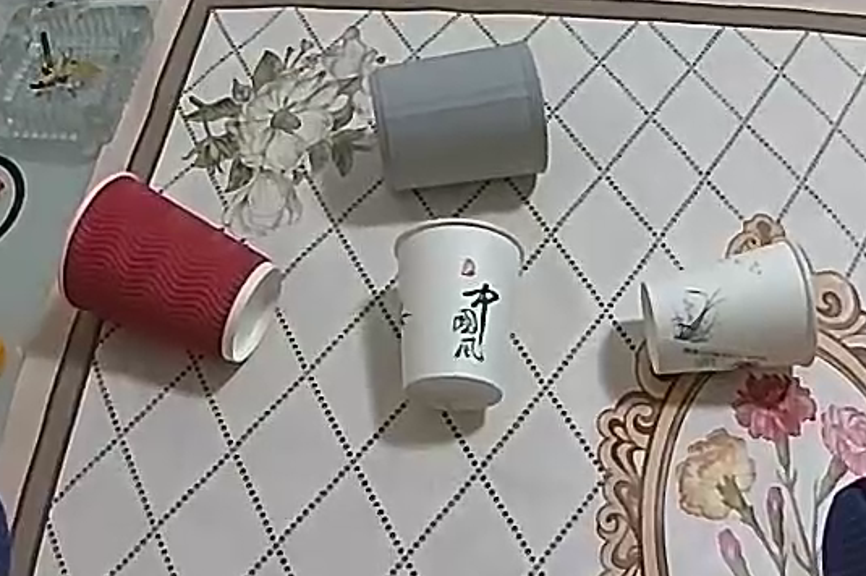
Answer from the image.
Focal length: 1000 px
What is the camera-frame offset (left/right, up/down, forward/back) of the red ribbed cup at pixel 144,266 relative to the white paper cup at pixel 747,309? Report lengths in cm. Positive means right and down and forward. (-32.7, -2.2, 2.9)
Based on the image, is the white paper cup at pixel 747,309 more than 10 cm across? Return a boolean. False
